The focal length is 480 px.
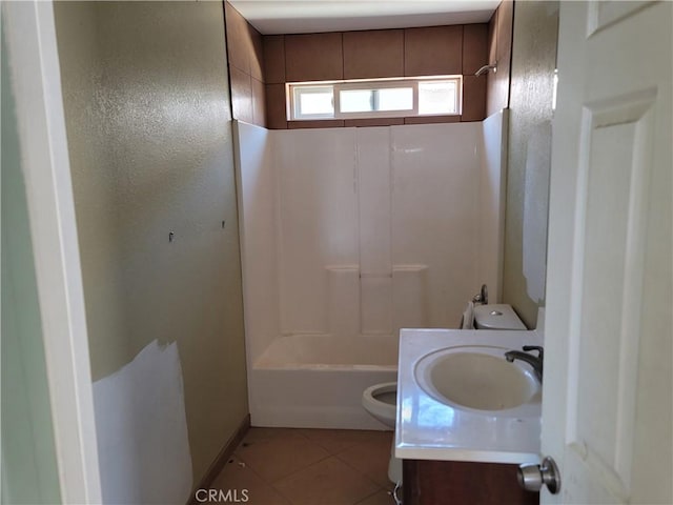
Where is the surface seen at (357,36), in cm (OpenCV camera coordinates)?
(13, -141, 311)

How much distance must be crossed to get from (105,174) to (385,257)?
85.5 inches

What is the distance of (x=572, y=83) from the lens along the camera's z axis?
778mm

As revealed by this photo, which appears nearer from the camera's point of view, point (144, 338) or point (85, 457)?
point (85, 457)

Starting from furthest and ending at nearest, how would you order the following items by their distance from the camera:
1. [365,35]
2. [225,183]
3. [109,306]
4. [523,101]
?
[365,35] > [225,183] > [523,101] > [109,306]

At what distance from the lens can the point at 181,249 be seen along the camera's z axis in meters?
2.01

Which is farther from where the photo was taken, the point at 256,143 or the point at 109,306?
the point at 256,143

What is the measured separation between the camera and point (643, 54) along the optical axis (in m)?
0.59

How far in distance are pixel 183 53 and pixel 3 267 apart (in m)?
1.55

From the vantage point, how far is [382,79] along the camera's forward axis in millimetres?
3162

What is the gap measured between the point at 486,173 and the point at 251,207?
1472mm

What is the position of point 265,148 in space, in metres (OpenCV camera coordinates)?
(-0.47, -0.69, 3.16)

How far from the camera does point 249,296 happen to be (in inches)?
111

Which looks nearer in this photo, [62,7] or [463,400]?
[62,7]

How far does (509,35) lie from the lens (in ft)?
7.64

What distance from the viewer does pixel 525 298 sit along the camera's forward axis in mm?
2057

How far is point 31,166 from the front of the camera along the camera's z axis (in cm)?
76

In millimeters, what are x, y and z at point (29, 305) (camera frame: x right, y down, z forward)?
(-519, 90, 806)

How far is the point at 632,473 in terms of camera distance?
631 mm

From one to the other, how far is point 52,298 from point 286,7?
92.2 inches

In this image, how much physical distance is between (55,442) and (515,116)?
2.19 metres

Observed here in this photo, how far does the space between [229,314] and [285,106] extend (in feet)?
4.95

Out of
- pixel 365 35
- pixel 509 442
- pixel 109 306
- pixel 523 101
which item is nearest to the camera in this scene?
pixel 509 442
